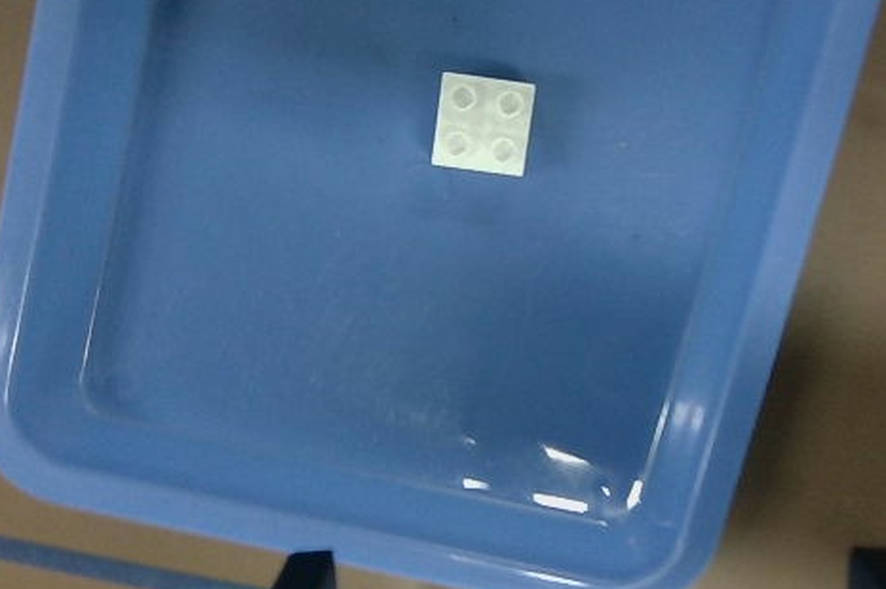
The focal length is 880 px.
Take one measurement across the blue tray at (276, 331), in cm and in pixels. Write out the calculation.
Real size ≈ 28.9 cm
Edge pixels: (29, 66), (815, 212)
Size in the image = √((815 - 29)² + (212 - 66)²) = 799 px
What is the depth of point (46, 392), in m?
0.339
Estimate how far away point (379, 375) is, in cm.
37.1
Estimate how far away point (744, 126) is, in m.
0.360
